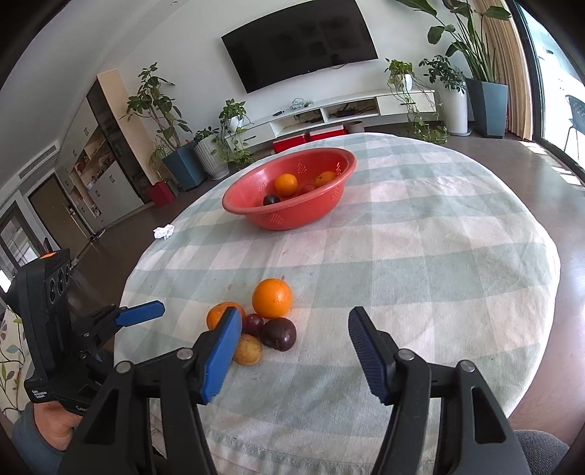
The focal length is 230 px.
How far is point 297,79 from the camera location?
68.20 inches

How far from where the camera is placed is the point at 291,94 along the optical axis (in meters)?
1.86

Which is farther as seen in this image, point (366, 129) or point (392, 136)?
point (366, 129)

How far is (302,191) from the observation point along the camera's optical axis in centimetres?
31.1

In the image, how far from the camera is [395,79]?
125.8 centimetres

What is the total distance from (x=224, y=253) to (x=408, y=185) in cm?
28.4

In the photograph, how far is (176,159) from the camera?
7.245ft

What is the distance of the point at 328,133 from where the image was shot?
6.234 feet

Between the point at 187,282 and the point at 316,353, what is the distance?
21.4 centimetres

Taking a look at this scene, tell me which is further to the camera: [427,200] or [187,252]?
[187,252]

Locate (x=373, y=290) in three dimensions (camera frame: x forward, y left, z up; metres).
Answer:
(0.188, -0.071, -0.032)

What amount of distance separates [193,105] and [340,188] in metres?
2.72

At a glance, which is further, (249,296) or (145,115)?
(145,115)

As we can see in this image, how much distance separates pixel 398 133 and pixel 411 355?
2.15 metres

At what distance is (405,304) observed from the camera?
165 mm

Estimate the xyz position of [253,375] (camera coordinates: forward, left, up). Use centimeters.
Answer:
(16.5, 3.3, -10.1)

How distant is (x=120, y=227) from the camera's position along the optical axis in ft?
10.07
